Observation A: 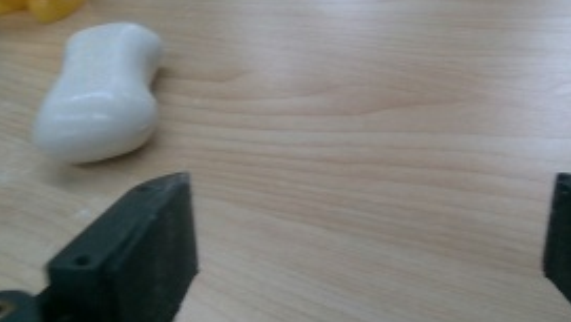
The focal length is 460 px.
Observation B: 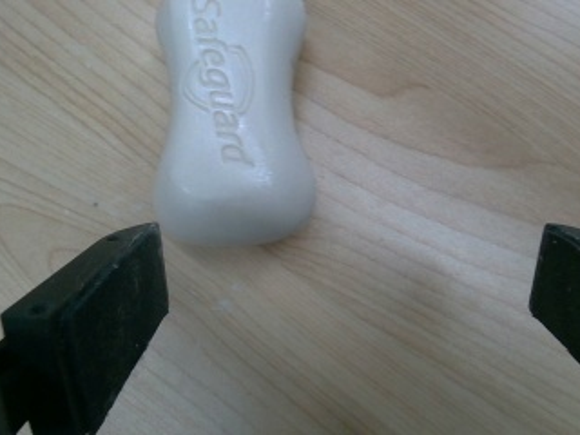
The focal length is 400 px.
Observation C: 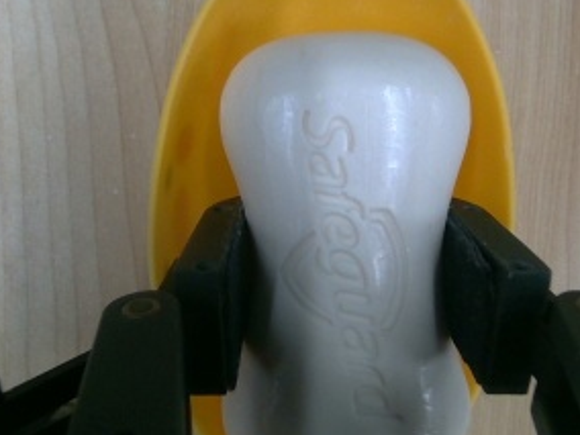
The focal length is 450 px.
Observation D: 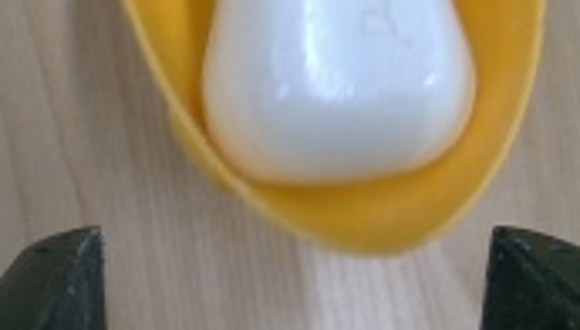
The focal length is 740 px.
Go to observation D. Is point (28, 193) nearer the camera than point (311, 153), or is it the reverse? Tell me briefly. Point (311, 153), by the look of it.
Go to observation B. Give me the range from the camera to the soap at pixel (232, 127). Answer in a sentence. It's 11.7 centimeters away.
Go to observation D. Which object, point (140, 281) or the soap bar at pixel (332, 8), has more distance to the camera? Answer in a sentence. That would be point (140, 281).
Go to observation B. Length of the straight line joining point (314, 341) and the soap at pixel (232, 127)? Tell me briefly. Looks like 7.5 centimeters.
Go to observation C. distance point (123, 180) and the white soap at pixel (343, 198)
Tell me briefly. Looks like 9.5 centimeters.
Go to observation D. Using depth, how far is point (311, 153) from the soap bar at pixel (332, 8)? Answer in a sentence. The distance is about 2.4 centimeters.
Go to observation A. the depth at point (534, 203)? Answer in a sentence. I'd estimate 14.7 centimeters.
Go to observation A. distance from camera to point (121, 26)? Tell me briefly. Somewhere near 24.5 centimeters.
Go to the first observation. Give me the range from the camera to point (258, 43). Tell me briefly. 26.8 centimeters, roughly.
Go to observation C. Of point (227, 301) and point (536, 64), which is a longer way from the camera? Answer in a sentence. The farther one is point (536, 64).
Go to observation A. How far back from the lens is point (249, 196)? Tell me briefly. Close to 17.7 centimeters.
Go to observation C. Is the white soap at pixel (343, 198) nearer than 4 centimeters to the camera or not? No.
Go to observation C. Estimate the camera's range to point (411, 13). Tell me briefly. Depth: 14.4 centimeters.
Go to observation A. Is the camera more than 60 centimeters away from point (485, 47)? No.
